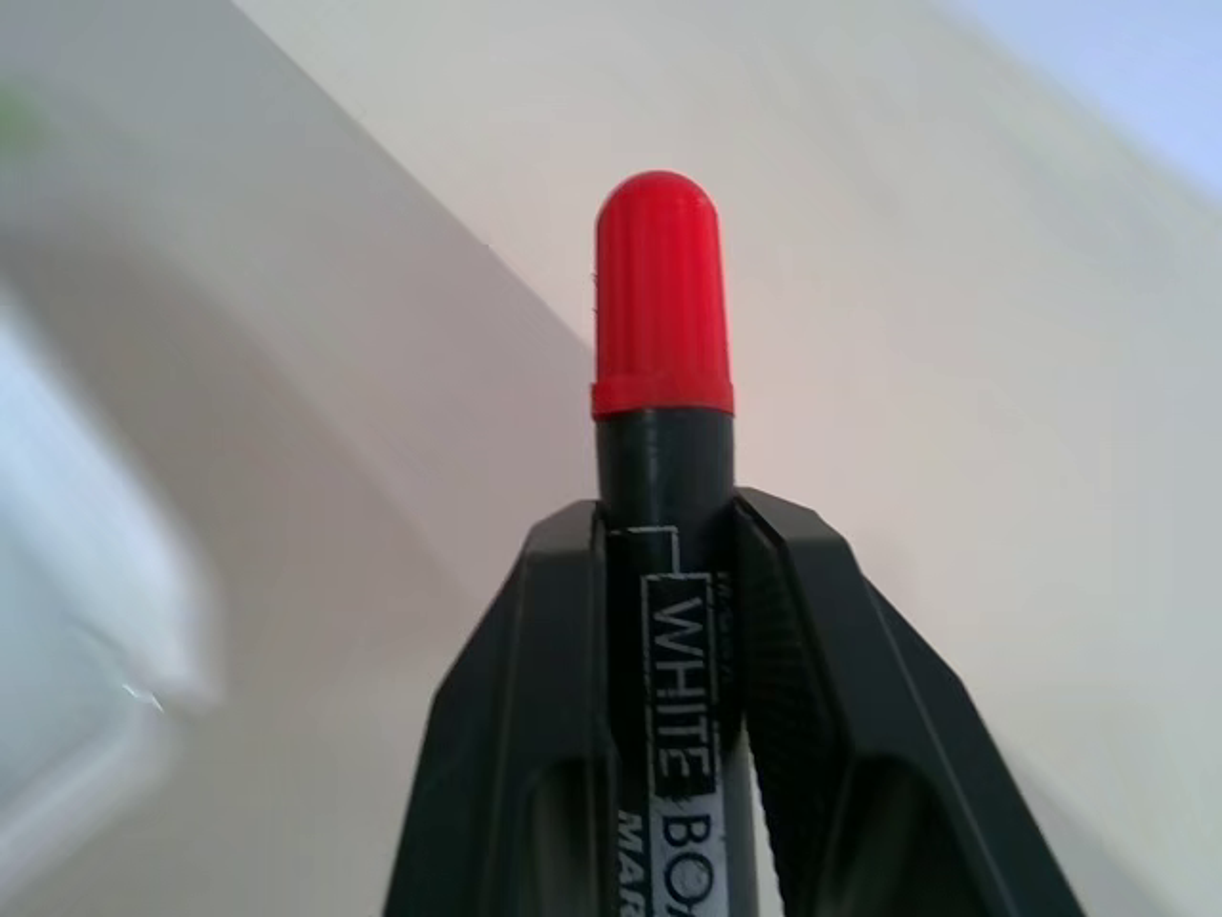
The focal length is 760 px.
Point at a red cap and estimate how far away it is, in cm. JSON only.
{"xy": [663, 354], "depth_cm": 8.9}
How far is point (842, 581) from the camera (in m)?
0.071
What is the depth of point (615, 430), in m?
0.090
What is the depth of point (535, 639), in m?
0.065
